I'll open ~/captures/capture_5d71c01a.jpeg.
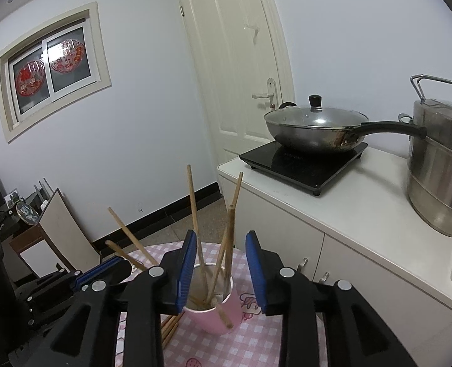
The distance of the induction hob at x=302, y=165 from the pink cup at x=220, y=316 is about 38.6 cm.
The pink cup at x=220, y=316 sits 20.2 cm from the camera.
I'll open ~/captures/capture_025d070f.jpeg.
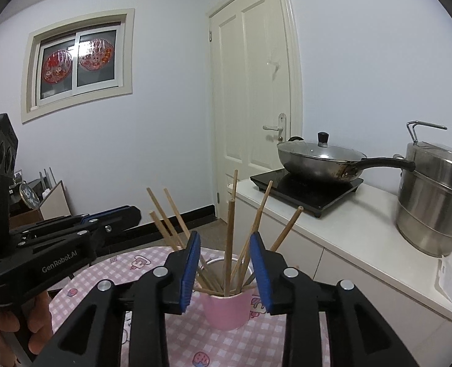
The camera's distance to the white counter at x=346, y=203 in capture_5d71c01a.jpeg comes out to 36.2 cm.
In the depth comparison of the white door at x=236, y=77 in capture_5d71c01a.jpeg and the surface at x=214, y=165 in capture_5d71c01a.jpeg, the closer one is the white door at x=236, y=77 in capture_5d71c01a.jpeg.
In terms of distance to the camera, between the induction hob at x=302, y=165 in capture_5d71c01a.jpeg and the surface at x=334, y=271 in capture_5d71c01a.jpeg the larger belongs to the induction hob at x=302, y=165 in capture_5d71c01a.jpeg.
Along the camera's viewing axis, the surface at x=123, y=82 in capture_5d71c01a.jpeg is 119.5 cm out.
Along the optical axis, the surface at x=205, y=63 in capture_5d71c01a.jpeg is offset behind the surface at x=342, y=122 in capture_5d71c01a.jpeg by 79.9 cm.
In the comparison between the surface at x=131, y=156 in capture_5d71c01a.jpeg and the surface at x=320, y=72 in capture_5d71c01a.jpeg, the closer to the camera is the surface at x=320, y=72 in capture_5d71c01a.jpeg.
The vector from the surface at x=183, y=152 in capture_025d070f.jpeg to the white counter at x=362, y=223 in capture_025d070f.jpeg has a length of 150.4 cm.
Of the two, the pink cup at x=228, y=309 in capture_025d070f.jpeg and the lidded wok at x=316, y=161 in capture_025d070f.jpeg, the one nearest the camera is the pink cup.
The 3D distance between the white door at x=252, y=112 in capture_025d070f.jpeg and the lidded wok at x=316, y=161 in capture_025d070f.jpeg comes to 83.2 cm.
